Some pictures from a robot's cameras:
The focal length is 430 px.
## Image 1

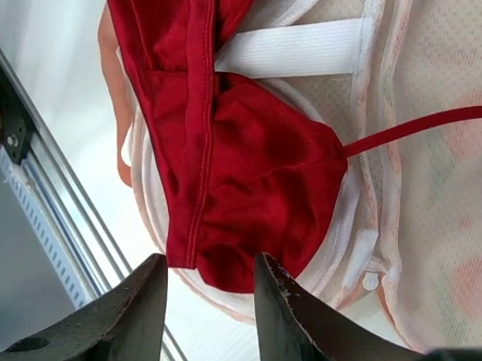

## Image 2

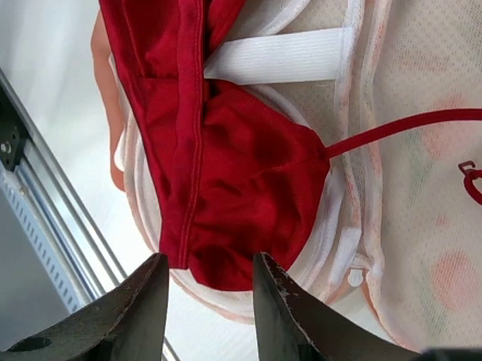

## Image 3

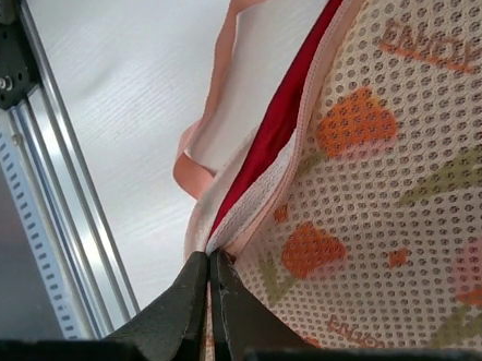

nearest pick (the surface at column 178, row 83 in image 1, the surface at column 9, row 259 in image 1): surface at column 178, row 83 in image 1
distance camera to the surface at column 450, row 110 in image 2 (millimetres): 191
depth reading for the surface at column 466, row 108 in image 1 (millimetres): 182
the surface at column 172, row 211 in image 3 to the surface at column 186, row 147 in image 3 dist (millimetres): 51
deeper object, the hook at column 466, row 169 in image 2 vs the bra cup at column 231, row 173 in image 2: bra cup
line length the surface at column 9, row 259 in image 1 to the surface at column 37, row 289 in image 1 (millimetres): 88
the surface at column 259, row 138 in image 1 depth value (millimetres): 200
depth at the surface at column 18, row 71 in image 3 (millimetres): 374
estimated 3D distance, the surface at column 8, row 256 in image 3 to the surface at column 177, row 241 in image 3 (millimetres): 270
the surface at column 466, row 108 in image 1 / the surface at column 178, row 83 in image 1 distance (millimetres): 138
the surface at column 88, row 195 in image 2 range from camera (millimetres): 406
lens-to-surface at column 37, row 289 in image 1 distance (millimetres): 533
